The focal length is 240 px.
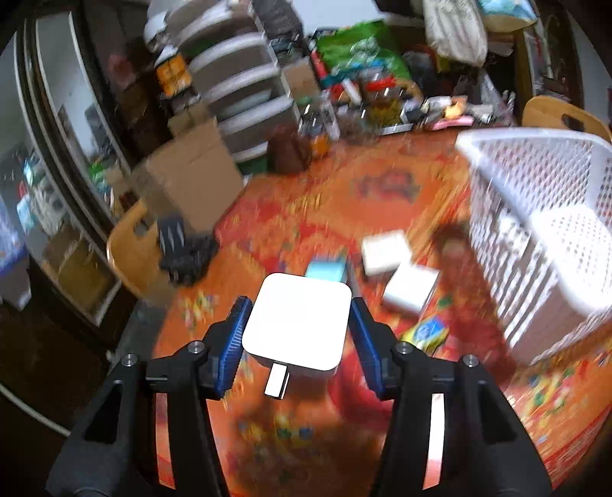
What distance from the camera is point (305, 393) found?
18.8 cm

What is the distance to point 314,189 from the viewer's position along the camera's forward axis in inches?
18.42

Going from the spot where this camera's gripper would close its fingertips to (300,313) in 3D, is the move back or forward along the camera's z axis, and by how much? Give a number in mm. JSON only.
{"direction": "back", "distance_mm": 34}

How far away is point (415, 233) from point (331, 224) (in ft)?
0.433

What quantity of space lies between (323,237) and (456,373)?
295mm

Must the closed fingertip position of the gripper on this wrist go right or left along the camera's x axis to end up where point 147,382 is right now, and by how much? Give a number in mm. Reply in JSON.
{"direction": "left", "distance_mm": 52}

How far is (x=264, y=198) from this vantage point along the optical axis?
521 millimetres

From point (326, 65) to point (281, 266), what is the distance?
1093 millimetres

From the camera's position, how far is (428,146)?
459 mm

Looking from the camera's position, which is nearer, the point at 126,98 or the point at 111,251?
the point at 111,251

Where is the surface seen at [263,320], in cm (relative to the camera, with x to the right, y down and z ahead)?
(-1.5, 3.4, 9.6)

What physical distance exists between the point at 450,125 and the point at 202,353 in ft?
2.303

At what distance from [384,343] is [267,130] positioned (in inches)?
24.46

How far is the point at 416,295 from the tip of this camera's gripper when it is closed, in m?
0.124

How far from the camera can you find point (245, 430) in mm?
170

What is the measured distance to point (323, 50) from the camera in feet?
2.932

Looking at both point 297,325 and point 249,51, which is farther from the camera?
point 249,51

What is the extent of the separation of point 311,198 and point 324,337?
37.7 cm

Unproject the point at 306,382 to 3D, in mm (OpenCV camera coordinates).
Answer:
(8, 136, 196)

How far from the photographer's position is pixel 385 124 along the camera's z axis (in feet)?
1.864

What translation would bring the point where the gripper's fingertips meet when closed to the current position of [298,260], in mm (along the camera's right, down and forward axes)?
(-1, -7, 199)

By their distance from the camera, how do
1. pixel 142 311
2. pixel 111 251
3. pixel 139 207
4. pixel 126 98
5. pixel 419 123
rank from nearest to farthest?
pixel 142 311 → pixel 111 251 → pixel 419 123 → pixel 139 207 → pixel 126 98

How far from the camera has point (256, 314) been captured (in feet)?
0.324

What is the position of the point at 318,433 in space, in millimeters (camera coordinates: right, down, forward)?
(17, 167, 153)

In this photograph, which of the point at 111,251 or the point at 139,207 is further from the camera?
the point at 139,207

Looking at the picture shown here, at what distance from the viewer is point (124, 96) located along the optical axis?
747mm

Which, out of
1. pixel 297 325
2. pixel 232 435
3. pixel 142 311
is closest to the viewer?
pixel 297 325
